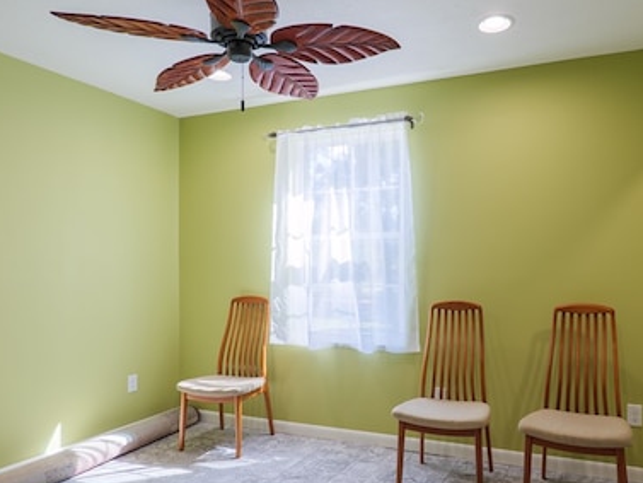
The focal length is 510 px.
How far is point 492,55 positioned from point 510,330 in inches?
65.5

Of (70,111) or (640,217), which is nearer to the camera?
(640,217)

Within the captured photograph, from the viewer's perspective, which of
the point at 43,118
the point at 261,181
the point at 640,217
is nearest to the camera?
the point at 640,217

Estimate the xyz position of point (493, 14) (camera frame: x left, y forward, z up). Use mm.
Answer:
(-856, 2501, 1114)

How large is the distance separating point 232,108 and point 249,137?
0.27 m

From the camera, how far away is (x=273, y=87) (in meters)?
2.59

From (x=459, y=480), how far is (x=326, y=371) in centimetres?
120

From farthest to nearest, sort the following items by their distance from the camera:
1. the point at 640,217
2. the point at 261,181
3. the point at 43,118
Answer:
the point at 261,181
the point at 43,118
the point at 640,217

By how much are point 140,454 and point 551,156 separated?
10.7 ft

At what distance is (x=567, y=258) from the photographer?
295 centimetres

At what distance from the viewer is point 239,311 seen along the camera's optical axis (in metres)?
3.91

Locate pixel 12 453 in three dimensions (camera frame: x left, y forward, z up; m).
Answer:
(1.79, 3.06, -1.24)

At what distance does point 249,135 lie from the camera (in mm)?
4051

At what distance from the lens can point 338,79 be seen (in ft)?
11.2

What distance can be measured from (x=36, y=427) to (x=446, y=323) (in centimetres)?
261

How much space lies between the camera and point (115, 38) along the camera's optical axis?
286 centimetres

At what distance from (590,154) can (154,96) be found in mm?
3001

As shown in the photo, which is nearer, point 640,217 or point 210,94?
point 640,217

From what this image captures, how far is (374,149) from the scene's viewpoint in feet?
11.4

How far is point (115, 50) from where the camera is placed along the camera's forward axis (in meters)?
3.03

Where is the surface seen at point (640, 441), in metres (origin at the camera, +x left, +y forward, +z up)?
(-1.82, 2.72, -1.14)

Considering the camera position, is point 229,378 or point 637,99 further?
point 229,378

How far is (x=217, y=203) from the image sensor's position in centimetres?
419
